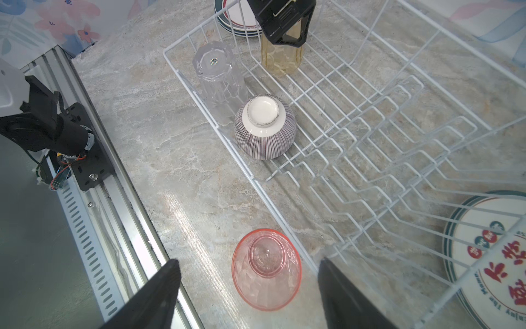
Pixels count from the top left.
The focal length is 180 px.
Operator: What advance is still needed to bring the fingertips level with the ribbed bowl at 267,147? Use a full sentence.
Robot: The along-axis distance from the fingertips to the ribbed bowl at 267,147 works out to 21.3 cm.
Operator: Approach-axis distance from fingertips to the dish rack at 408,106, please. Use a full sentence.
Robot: The dish rack at 408,106 lies ahead of the gripper tips, along the gripper axis, by 28.8 cm.
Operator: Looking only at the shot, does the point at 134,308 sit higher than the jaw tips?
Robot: No.
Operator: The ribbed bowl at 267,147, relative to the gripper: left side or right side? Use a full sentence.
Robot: Compared with the jaws, the ribbed bowl at 267,147 is off to the right.
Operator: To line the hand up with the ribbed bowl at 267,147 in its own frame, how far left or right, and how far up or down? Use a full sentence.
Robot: The in-plane displacement from the gripper axis to the ribbed bowl at 267,147 amounts to 3.2 cm to the right and 2.3 cm down.
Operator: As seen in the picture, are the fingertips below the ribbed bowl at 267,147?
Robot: Yes.
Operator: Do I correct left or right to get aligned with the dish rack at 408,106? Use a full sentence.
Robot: To bring the tool in line with the dish rack at 408,106, nudge it right.
